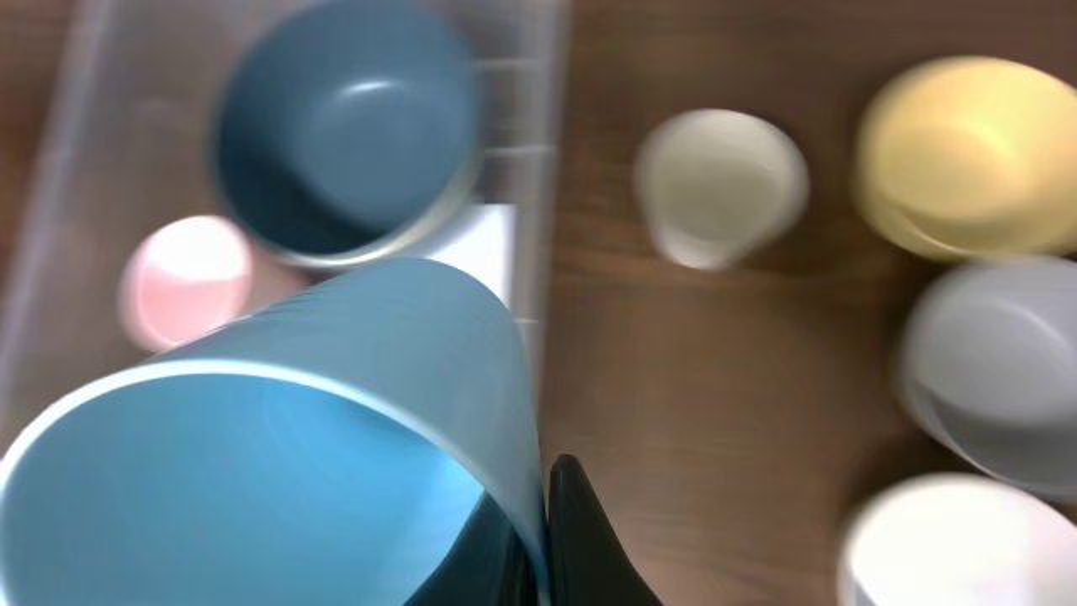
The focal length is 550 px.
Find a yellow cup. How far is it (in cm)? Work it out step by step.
Pixel: (966, 170)
Edge pixels: (966, 58), (966, 256)
Apparent span = 256 - 58 = 198 px
Actual span: about 11.5 cm
Depth = focal length * actual span / apparent span = 550 * 11.5 / 198 = 31.9 cm
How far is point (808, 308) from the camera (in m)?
0.341
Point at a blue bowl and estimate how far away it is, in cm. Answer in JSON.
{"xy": [345, 152], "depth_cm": 38.0}
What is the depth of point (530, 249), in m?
0.377
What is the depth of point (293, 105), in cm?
36.1
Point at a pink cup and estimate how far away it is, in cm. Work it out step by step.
Pixel: (204, 278)
Edge pixels: (120, 309), (255, 248)
Apparent span = sqrt((255 - 120)^2 + (309 - 248)^2) = 148 px
Actual span: about 7.9 cm
Depth = focal length * actual span / apparent span = 550 * 7.9 / 148 = 29.4 cm
